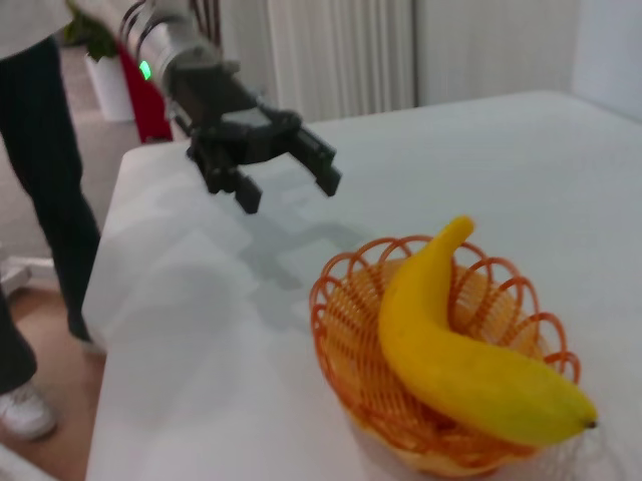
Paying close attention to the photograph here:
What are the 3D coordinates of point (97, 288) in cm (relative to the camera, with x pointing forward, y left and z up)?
(47.1, 17.7, -3.6)

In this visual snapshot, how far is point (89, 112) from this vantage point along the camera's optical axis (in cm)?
381.9

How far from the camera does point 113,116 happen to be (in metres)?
3.472

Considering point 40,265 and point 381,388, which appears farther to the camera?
point 40,265

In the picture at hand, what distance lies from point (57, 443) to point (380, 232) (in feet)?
3.762

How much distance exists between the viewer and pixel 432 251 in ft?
1.148

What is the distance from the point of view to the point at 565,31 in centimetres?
107.4

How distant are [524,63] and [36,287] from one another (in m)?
1.604

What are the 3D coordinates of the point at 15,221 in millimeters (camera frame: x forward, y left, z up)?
(2427, 1235, 79)

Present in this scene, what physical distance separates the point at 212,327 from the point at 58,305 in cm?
163.2

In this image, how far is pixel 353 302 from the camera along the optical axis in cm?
36.6

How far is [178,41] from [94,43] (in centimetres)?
300.2

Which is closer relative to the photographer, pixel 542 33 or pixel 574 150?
pixel 574 150

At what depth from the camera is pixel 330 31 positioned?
1.926 meters

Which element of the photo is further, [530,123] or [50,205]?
[50,205]

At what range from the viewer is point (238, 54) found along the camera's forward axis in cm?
241.9

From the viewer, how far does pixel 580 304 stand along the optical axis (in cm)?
39.8

